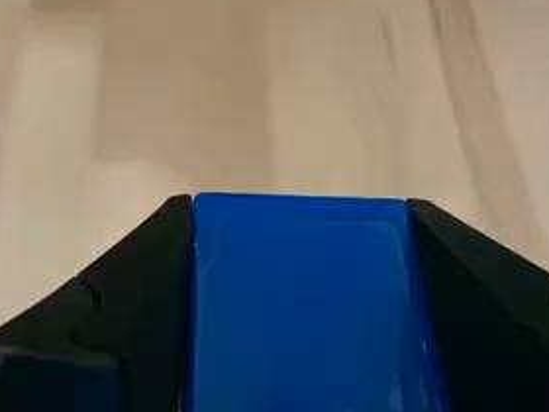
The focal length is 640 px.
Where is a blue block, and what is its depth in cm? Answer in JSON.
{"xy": [316, 385], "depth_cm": 7.8}
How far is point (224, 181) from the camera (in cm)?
31.8
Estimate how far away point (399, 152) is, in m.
0.319
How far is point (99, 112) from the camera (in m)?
0.344
